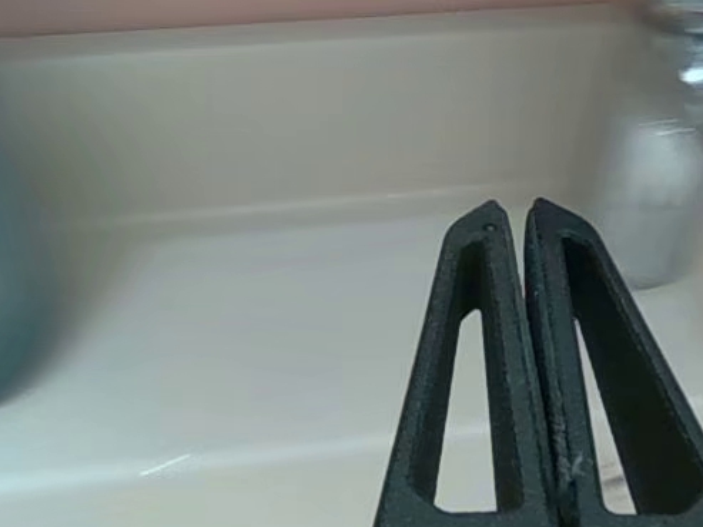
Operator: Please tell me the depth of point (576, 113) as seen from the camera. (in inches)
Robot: 14.5 inches
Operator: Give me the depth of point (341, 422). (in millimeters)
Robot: 327 millimeters
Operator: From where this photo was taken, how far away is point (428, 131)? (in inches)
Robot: 14.5 inches
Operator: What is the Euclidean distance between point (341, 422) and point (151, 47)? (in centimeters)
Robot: 14.9 centimeters
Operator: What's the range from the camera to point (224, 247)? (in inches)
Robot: 14.8 inches
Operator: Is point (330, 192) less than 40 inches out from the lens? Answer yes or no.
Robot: Yes
